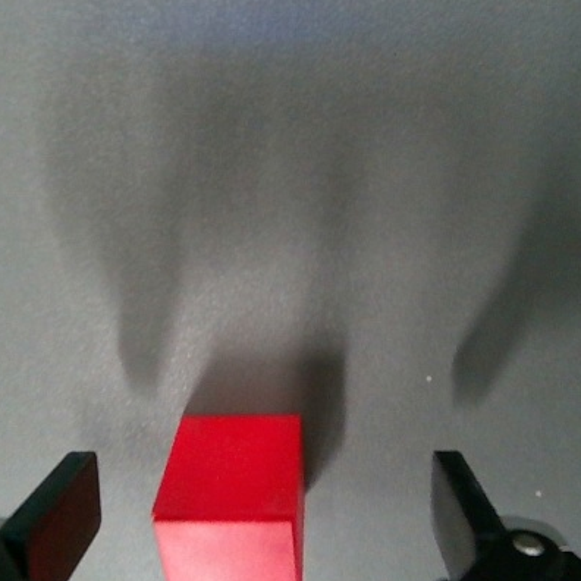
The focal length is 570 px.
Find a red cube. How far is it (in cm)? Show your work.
Position in the image: (231, 496)
Edges: (153, 510), (302, 510)
Apparent span = 302 - 153 = 149 px
Physical span ≈ 3.6 cm
Depth = focal length * physical span / apparent span = 570 * 3.6 / 149 = 13.8 cm
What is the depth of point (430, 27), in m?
0.116
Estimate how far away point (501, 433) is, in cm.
16.4
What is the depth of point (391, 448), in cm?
16.8
